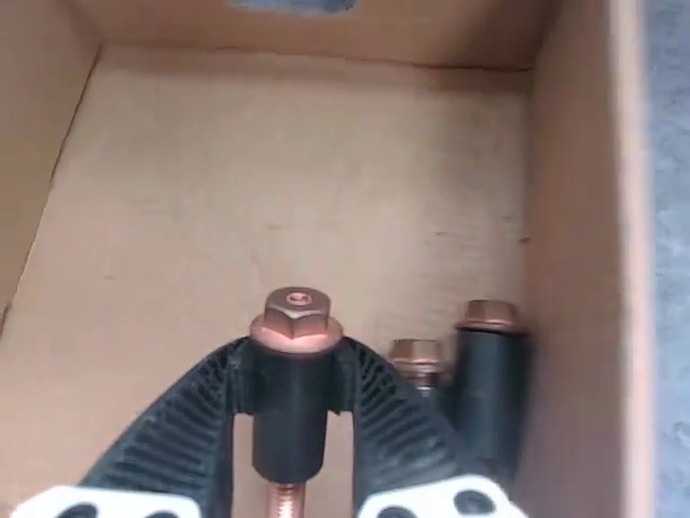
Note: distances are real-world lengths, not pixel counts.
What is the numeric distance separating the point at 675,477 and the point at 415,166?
0.403 feet

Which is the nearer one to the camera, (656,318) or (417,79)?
(656,318)

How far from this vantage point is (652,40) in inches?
6.86

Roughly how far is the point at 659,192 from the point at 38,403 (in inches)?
8.81

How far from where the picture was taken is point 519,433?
0.149 m

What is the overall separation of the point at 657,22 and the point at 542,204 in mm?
86

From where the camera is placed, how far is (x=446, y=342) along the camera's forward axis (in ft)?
0.533

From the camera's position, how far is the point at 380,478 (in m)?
0.080

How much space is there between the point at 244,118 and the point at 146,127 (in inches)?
1.65

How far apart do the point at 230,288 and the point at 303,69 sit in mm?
92

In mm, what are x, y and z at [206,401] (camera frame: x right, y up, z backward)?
(-26, -30, -98)

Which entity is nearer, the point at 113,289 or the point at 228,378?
the point at 228,378

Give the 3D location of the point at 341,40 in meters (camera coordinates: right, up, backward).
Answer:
(0.001, 0.081, -0.191)

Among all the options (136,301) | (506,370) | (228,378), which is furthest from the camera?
(136,301)

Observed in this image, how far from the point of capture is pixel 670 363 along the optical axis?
0.478 ft

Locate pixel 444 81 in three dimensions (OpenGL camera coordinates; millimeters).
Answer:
(41, 64, -189)

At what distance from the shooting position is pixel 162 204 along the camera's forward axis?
190mm

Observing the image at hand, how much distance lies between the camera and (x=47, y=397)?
0.575 ft

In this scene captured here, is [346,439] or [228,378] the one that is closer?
[228,378]

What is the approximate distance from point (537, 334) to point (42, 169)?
0.627ft

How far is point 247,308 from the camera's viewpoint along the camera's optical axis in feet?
0.570

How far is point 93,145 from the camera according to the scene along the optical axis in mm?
203

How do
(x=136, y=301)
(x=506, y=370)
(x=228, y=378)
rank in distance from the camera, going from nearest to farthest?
(x=228, y=378) → (x=506, y=370) → (x=136, y=301)
